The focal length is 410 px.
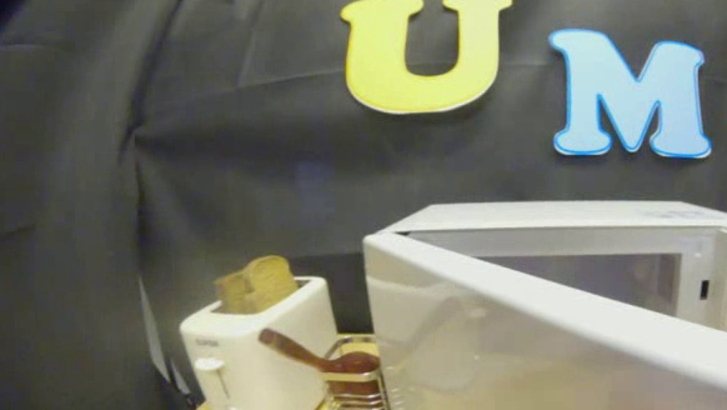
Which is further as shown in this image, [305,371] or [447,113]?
[447,113]

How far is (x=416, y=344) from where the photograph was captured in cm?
27.4

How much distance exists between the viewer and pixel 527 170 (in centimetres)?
69.4

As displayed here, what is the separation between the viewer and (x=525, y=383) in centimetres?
15.8

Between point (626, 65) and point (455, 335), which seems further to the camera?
point (626, 65)

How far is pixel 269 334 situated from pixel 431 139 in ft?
1.64

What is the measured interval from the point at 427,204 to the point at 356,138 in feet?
0.64

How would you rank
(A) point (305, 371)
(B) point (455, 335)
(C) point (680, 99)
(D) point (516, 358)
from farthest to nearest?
1. (C) point (680, 99)
2. (A) point (305, 371)
3. (B) point (455, 335)
4. (D) point (516, 358)

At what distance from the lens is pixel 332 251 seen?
2.491 ft

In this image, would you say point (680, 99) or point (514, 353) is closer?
point (514, 353)

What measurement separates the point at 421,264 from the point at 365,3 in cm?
75.3

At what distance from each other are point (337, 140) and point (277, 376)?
19.06 inches

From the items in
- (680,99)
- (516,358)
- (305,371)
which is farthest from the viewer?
(680,99)

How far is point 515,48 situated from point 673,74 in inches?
13.58

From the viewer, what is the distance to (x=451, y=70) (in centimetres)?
72.0

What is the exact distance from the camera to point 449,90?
717 millimetres

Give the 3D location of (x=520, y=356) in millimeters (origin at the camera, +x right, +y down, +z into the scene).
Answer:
(70, 80, 162)

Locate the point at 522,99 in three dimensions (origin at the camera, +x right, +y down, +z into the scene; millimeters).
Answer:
(280, -235, 689)

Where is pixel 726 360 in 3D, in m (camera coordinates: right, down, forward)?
(0.107, 0.052, 0.074)

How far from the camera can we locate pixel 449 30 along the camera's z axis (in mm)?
730

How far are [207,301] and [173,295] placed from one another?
0.10 m

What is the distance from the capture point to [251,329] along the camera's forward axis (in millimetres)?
418

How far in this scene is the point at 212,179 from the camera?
2.645 feet
